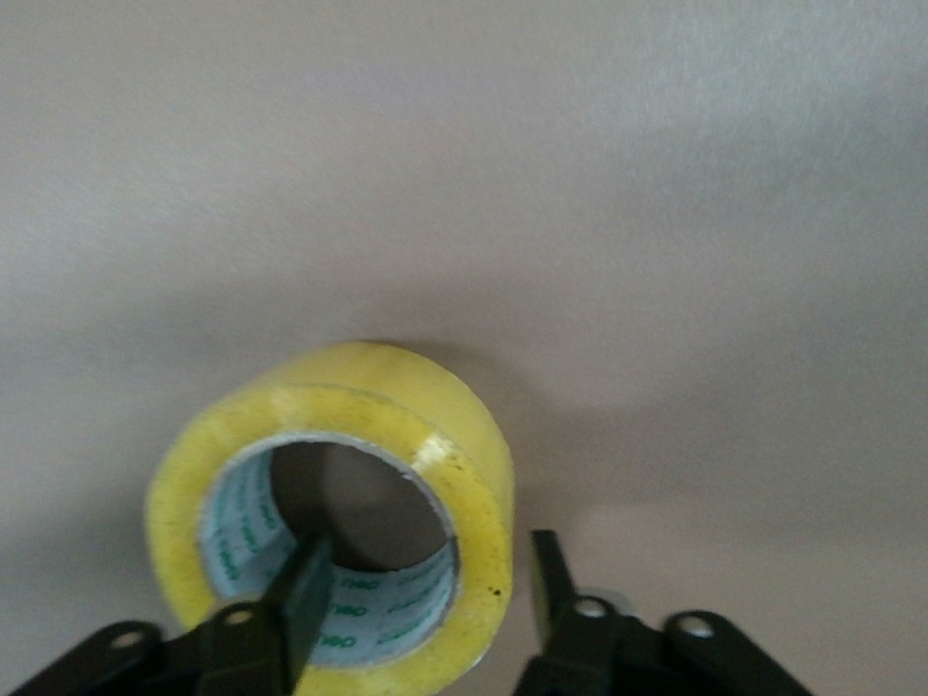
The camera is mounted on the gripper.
Would the tool's pointing direction hit within 1.2 centimetres of the tape at 403,630?
no
